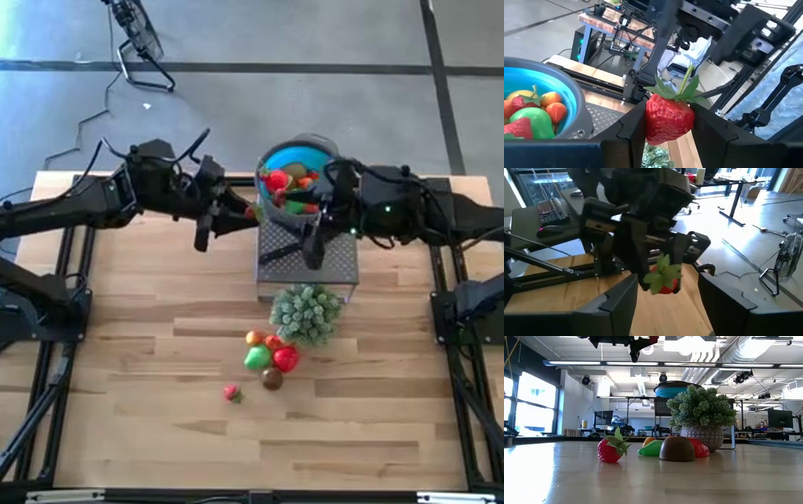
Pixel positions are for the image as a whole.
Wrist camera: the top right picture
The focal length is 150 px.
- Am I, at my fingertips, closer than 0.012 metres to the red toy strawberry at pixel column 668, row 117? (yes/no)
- no
